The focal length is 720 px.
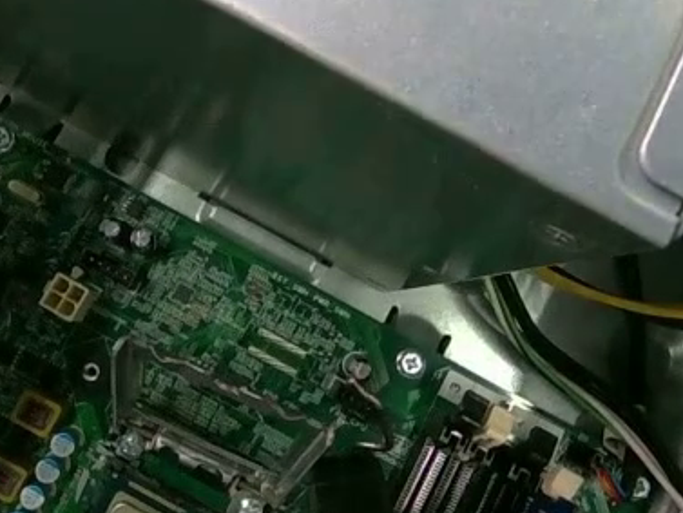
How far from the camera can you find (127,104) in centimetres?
13.6

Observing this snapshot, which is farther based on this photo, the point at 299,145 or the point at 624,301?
the point at 624,301

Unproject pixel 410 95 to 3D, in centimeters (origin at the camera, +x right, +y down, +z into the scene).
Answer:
(0.6, -1.5, 6.6)

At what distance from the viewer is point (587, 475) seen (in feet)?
0.682

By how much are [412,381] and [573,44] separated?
0.150 m

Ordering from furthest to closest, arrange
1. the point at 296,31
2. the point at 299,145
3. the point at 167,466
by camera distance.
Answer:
the point at 167,466 → the point at 299,145 → the point at 296,31

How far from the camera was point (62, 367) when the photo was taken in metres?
0.197

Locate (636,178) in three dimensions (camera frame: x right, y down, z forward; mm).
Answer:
(28, -7, 68)

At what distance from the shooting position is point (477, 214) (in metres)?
0.088

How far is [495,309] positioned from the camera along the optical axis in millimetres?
205

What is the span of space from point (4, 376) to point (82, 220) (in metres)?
0.047

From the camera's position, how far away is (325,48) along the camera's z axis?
0.065 meters

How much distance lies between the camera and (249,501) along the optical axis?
0.648ft

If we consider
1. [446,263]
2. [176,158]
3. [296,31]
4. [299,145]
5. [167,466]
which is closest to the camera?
[296,31]

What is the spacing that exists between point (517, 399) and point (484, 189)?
5.86 inches

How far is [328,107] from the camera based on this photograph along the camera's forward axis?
0.077 m

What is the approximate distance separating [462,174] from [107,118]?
0.384 feet

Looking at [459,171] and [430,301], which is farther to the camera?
[430,301]

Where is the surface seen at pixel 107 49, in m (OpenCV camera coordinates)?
(-0.035, -0.031, 0.103)

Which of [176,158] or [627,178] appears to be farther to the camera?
[176,158]

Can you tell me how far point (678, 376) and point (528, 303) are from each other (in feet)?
0.173

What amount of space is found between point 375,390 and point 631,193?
5.74 inches

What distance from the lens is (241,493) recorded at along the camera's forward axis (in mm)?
198
